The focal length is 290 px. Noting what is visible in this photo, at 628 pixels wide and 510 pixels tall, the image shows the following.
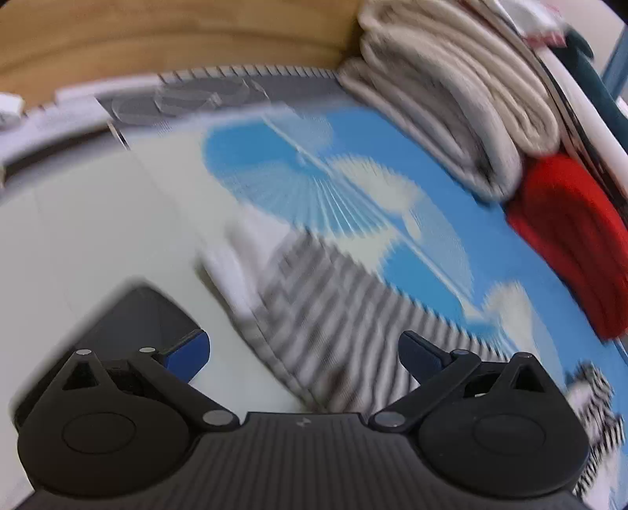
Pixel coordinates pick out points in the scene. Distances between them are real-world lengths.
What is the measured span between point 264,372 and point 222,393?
39mm

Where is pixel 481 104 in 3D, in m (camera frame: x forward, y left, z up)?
(0.498, -0.390, 0.353)

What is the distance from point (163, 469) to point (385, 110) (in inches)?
31.21

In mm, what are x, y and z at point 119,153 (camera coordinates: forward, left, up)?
(295, 236, 139)

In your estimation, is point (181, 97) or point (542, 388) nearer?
point (542, 388)

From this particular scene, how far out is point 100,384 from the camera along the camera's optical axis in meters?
0.062

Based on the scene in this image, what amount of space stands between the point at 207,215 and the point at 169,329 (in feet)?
0.438

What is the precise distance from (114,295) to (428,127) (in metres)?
0.712

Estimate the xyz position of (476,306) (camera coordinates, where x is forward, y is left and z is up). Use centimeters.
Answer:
(36.3, -24.1, -6.2)

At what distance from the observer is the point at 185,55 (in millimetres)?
438

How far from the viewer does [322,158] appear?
1.428 feet

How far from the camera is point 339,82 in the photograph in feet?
2.340

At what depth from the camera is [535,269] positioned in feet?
1.738

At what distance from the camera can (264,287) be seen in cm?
26.2

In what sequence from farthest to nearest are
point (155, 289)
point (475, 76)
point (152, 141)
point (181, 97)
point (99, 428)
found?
point (475, 76)
point (181, 97)
point (152, 141)
point (155, 289)
point (99, 428)

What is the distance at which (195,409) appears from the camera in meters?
0.062

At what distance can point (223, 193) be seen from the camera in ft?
1.046

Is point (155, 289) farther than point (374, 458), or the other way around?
point (155, 289)

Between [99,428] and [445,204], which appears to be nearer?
[99,428]

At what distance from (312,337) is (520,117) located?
0.701 meters

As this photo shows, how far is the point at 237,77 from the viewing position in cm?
52.1

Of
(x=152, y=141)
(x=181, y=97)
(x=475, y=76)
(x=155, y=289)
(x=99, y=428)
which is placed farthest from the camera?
(x=475, y=76)

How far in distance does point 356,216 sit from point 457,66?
517 millimetres
